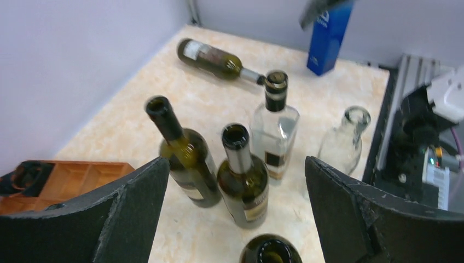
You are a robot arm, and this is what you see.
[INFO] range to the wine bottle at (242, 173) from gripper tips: 14.6 centimeters
